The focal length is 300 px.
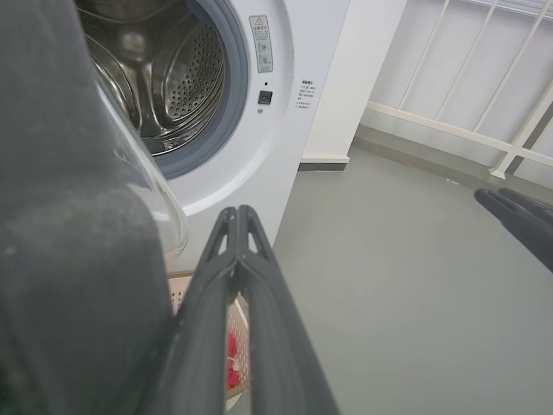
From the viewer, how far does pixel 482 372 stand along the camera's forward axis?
0.755m

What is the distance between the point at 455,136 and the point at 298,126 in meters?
1.726

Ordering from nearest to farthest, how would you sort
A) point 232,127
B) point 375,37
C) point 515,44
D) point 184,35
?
point 232,127 → point 184,35 → point 375,37 → point 515,44

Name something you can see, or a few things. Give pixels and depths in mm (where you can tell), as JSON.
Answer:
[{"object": "door", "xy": [173, 221]}, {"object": "white railing", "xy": [513, 63], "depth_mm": 1572}]

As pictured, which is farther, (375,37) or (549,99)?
(549,99)

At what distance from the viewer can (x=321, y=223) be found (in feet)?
3.602

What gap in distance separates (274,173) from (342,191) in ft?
2.595

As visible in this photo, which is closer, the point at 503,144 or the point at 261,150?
the point at 261,150

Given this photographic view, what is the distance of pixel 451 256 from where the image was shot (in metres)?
1.121

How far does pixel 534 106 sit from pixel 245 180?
1.845m

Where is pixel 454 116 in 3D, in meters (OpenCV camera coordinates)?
(1.046, -0.538, 1.822)

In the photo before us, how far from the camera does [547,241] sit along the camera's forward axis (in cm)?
24.8

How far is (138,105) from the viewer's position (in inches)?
30.35

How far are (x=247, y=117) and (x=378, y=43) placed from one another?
945 millimetres

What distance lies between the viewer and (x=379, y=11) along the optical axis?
3.603 feet

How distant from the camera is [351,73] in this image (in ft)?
3.987

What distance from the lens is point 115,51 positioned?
672 mm

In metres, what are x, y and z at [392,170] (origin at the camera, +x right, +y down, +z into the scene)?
(0.617, -0.201, 1.652)
